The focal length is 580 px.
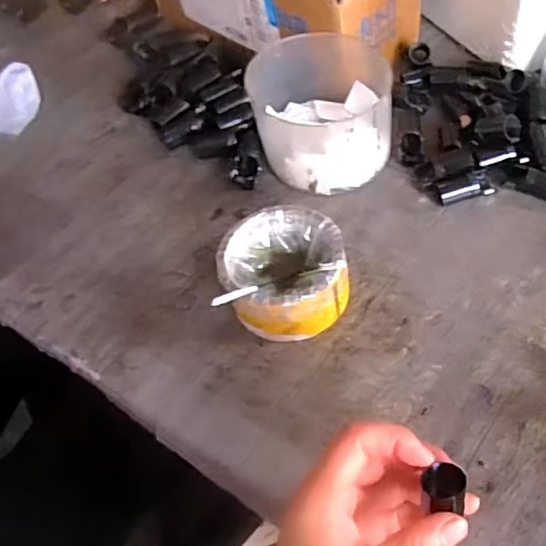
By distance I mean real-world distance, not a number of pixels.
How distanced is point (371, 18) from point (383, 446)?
0.390 meters

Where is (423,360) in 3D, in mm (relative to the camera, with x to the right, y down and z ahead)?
(107, 62, 398)

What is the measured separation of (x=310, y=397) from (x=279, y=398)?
20mm

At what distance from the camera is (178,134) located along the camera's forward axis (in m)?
0.563

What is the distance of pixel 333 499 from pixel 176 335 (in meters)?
0.211

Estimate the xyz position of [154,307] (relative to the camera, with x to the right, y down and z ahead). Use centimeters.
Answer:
(-8.1, 2.8, 47.0)

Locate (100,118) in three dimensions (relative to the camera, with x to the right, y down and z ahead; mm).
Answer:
(-147, -140, 606)

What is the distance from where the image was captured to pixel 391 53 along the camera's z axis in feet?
1.860

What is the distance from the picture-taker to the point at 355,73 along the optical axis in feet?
1.719

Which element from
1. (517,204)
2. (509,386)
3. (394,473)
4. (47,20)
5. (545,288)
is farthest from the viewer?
(47,20)

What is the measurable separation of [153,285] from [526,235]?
296 millimetres

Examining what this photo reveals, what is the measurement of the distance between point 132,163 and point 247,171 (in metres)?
0.109

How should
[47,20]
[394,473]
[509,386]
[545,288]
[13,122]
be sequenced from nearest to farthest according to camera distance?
[394,473] < [509,386] < [545,288] < [13,122] < [47,20]

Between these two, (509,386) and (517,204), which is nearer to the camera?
(509,386)

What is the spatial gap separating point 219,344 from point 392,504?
17.9cm

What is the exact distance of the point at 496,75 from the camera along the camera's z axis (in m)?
0.533

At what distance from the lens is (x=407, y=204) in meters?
0.484

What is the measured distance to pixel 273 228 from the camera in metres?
0.443

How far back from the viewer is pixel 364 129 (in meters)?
0.476

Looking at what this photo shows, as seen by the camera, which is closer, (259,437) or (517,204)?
(259,437)

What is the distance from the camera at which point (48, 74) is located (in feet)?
2.165

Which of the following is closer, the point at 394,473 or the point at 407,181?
the point at 394,473

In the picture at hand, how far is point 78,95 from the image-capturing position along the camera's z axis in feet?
2.075
